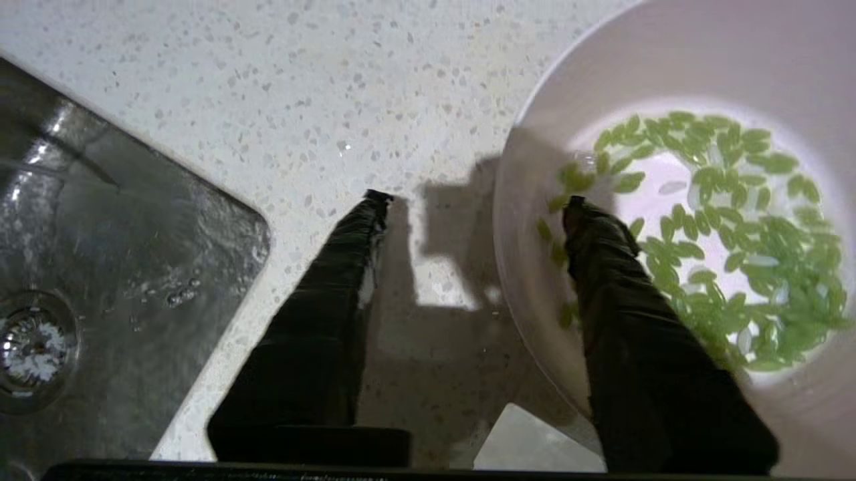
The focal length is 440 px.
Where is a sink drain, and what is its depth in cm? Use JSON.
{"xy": [37, 318], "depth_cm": 41.6}
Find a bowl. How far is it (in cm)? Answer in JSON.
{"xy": [744, 59], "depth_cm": 12.6}
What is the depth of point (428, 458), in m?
0.141
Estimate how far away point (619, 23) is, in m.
0.120
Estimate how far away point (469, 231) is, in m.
0.150
